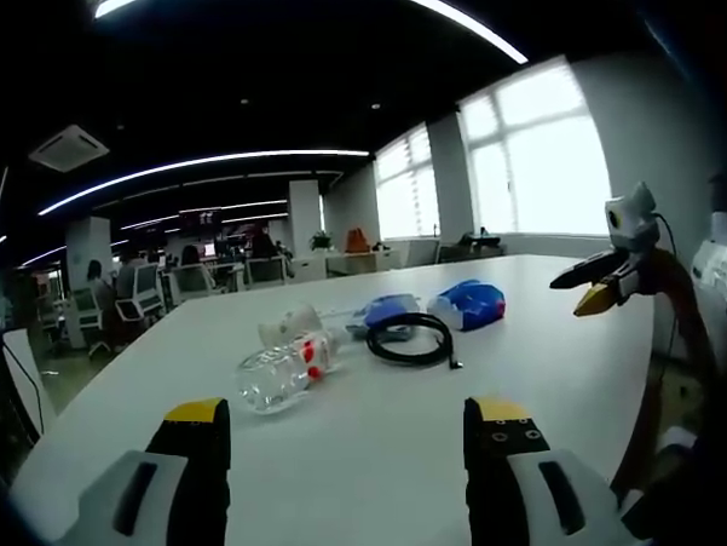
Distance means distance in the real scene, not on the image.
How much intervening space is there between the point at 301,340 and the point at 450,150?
3250 millimetres

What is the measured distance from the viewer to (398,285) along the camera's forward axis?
0.911 meters

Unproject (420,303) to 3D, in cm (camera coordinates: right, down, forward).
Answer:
(14.0, 7.4, 62.0)

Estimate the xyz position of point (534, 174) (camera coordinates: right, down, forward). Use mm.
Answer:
(1613, -929, 1898)

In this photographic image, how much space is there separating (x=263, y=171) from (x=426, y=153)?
3164 millimetres

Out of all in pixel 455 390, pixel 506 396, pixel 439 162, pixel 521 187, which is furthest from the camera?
pixel 439 162

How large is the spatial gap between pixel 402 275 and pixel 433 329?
681mm

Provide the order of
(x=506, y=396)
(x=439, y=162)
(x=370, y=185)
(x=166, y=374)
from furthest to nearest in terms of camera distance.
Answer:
(x=370, y=185), (x=439, y=162), (x=166, y=374), (x=506, y=396)

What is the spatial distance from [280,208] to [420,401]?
18.311 ft

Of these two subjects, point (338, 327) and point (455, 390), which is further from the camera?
point (338, 327)

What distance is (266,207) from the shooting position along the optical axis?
16.915 ft

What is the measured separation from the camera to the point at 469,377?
266 millimetres

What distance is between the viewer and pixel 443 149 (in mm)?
2960

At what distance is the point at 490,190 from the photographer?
2.469 meters

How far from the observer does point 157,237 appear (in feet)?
10.556

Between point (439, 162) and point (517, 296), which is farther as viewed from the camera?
point (439, 162)

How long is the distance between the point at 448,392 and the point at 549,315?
0.329 m

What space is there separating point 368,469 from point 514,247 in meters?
2.582

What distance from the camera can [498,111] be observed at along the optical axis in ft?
6.786

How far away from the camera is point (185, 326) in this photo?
564 millimetres

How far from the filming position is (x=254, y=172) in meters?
4.518

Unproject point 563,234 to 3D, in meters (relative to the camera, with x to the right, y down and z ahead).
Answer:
(1.739, -0.347, 1.714)

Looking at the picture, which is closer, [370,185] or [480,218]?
[480,218]
